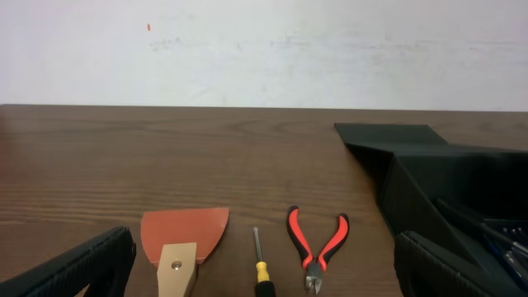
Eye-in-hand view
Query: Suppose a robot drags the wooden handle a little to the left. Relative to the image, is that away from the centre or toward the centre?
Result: Away from the centre.
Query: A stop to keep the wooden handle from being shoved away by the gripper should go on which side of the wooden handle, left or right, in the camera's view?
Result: Left.
